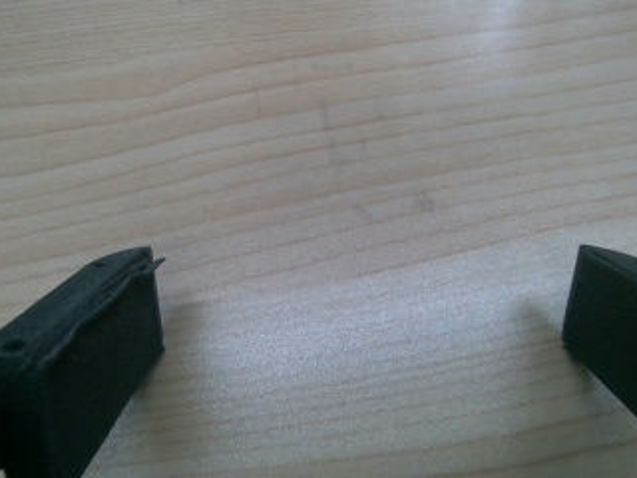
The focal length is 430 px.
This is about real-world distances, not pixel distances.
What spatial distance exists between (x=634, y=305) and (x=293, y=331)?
70 millimetres

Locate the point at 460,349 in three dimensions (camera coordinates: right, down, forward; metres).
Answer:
(0.035, 0.027, 0.105)

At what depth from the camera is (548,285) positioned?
0.366 ft

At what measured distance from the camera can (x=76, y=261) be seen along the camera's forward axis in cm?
11.4

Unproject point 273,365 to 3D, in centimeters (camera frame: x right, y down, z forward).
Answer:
(-1.1, 3.0, 10.3)

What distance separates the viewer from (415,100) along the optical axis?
5.36 inches

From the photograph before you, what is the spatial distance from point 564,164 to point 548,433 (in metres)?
0.075

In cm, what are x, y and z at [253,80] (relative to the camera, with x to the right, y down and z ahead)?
(-2.1, -5.1, 14.0)

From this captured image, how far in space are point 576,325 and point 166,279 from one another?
0.096 meters

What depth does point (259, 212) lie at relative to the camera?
0.120 m

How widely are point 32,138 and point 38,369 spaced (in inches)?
4.02

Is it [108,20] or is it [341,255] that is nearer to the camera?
[341,255]

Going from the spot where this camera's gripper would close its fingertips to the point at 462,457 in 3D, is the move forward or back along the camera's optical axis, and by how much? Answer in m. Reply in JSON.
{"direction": "back", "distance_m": 0.019}

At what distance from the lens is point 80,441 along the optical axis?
0.065 metres

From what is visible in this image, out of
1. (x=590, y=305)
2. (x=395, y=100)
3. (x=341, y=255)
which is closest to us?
(x=590, y=305)

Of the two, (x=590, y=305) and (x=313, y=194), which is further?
(x=313, y=194)

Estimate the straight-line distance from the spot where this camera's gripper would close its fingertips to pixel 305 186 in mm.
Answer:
28

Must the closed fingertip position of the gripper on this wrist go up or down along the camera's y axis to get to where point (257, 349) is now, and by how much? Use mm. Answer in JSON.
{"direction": "down", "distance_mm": 19}

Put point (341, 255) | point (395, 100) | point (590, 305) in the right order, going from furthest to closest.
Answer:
point (395, 100)
point (341, 255)
point (590, 305)

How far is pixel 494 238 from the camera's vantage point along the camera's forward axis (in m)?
0.117

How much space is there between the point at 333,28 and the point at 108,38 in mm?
78

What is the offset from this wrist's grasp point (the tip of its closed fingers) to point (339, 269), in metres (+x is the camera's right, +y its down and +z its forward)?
(-0.004, 0.001, 0.000)

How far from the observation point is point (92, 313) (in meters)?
0.066

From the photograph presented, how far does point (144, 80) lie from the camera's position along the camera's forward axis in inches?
5.51

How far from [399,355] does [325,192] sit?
0.049 m

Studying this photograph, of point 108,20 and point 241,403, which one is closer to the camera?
point 241,403

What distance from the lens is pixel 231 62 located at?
143mm
